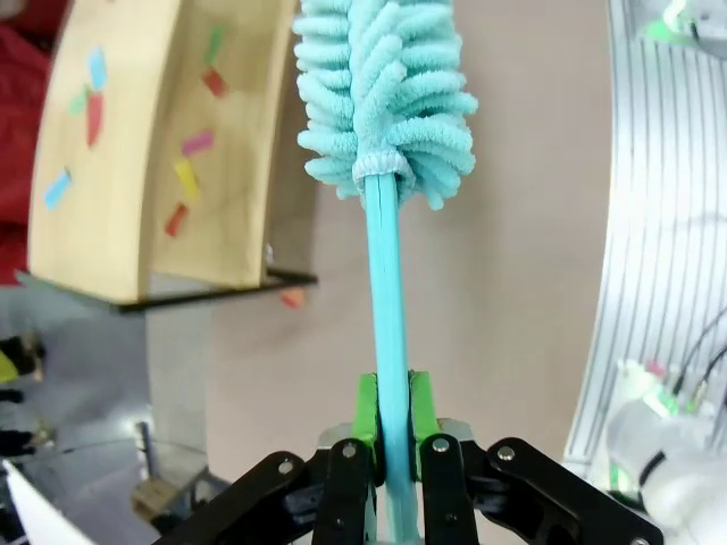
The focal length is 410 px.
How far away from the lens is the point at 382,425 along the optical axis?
4.82 inches

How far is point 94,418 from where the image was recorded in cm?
210.9

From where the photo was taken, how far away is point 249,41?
429mm

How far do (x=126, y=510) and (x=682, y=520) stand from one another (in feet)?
9.709

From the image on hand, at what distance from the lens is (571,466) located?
63.2 cm

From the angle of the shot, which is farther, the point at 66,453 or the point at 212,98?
the point at 66,453

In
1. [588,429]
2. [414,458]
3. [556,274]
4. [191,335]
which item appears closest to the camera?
[414,458]

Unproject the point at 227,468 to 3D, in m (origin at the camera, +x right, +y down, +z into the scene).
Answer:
(-0.265, 0.351, 0.684)

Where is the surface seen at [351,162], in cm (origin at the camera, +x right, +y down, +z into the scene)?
(-0.6, -3.8, 13.0)

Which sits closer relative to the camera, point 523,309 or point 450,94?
point 450,94

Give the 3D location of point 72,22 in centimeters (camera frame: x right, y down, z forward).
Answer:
(-32.0, -27.7, 29.3)

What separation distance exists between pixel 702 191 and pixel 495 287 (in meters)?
0.446

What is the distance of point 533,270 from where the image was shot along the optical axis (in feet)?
1.677

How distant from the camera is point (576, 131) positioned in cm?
47.9

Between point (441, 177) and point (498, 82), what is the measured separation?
0.467 metres

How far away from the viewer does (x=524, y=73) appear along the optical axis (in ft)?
1.614

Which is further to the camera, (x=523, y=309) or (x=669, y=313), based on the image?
(x=669, y=313)

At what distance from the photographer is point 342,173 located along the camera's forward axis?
13.4 cm

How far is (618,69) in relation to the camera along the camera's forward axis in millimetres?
569

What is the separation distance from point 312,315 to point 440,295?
191 mm

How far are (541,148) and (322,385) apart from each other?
46.5 centimetres

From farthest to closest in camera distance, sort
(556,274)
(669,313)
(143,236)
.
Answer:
(669,313) → (556,274) → (143,236)

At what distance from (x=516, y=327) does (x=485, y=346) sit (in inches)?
1.93
